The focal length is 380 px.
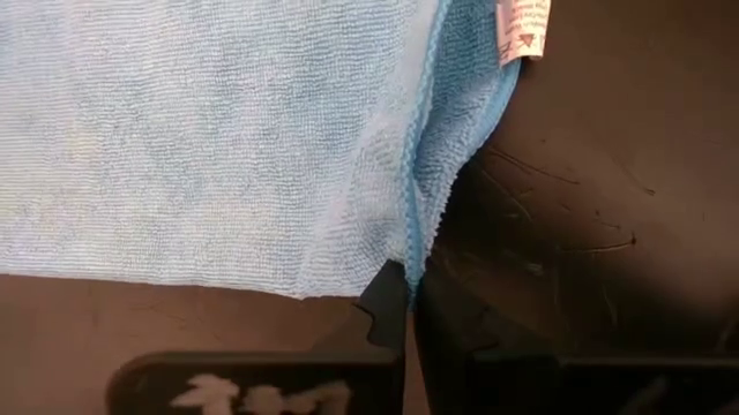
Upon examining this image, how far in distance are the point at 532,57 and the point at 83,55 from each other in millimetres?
202

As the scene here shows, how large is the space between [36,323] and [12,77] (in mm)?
137

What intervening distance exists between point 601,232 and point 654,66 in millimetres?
62

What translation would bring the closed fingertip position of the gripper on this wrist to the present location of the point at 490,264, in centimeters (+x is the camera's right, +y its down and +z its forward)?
(3.9, 0.4, 4.6)

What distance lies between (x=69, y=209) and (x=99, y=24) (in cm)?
9.0

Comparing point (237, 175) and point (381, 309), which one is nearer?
point (381, 309)

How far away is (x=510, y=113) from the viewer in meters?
0.144

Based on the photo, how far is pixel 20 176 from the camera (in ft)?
0.618

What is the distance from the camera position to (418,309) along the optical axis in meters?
0.088

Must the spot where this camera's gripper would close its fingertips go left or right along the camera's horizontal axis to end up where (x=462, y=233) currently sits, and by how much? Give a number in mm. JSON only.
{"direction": "right", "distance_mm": 27}

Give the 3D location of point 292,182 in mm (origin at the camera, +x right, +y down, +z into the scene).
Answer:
(-34, -12, 159)

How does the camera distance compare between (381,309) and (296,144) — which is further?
(296,144)

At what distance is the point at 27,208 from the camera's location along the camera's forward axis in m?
0.188

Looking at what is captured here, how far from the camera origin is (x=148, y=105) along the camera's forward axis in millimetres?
173

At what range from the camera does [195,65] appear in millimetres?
166

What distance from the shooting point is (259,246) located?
0.161 meters

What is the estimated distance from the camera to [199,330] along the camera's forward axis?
0.192 m

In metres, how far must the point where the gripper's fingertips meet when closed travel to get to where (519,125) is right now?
0.078

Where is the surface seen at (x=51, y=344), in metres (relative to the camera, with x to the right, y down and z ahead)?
(-0.187, 0.078, 0.216)

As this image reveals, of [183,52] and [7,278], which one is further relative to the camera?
[7,278]

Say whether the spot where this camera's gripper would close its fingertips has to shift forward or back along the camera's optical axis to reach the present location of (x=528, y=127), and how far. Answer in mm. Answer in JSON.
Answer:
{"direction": "forward", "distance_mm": 34}

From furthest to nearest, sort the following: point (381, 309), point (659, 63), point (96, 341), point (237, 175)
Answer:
point (96, 341) → point (237, 175) → point (659, 63) → point (381, 309)

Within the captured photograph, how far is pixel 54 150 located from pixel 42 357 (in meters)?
0.126

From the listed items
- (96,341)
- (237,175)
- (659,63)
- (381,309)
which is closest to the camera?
(381,309)

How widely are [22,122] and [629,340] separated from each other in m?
0.298

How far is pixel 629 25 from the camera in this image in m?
0.131

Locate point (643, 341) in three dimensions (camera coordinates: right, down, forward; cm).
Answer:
(10.7, 5.2, 14.6)
